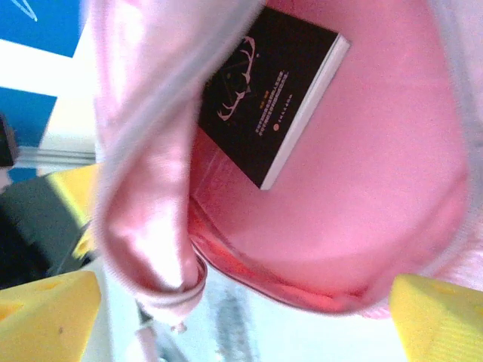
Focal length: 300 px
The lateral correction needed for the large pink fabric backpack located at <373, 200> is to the right.
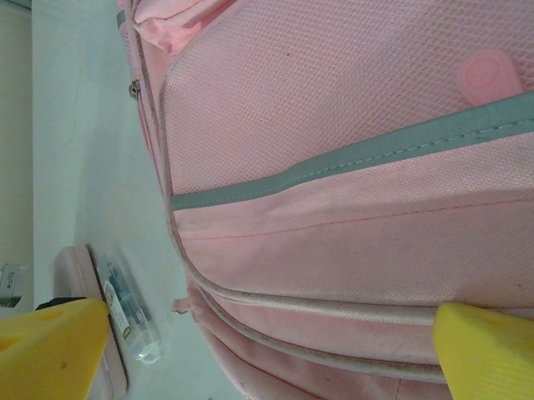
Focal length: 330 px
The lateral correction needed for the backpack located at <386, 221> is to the right.
